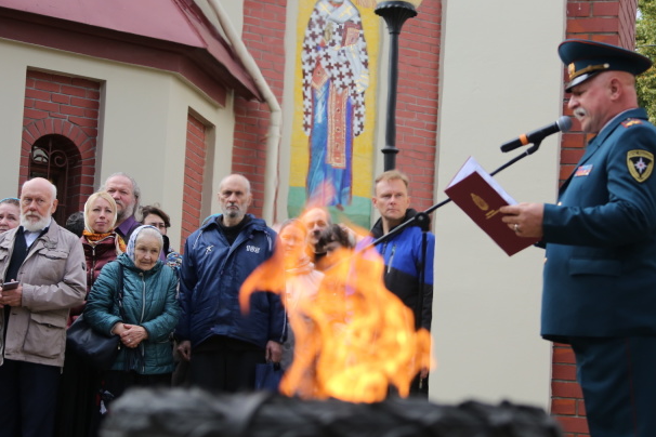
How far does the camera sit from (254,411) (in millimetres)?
2084

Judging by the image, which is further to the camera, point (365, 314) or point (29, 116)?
point (29, 116)

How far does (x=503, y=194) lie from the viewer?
4.29m

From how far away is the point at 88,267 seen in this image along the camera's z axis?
7917mm

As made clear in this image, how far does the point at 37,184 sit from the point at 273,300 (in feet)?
5.53

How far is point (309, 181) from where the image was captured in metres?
15.0

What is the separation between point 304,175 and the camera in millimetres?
15017

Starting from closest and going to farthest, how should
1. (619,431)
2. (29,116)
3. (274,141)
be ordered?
1. (619,431)
2. (29,116)
3. (274,141)

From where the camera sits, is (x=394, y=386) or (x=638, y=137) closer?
(x=638, y=137)

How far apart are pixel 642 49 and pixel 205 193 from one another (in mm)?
21352

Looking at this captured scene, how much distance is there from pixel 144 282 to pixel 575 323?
3.73 meters

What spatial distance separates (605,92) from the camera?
4.66m

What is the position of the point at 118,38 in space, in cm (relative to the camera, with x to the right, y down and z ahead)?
(-229, -197, 1245)

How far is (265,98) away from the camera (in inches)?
572

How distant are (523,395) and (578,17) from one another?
84.2 inches

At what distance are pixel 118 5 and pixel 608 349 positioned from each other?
9.40 metres

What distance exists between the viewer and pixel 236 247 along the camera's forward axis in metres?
7.35

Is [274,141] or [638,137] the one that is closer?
[638,137]

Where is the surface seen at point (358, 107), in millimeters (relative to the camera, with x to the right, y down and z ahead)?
(419, -1506, 15439)

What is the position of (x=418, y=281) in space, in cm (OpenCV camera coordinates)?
(53, 37, 664)

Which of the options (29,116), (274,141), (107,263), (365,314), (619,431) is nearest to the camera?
(619,431)

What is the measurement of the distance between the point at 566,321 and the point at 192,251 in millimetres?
3598

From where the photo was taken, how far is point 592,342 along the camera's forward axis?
4.36 metres
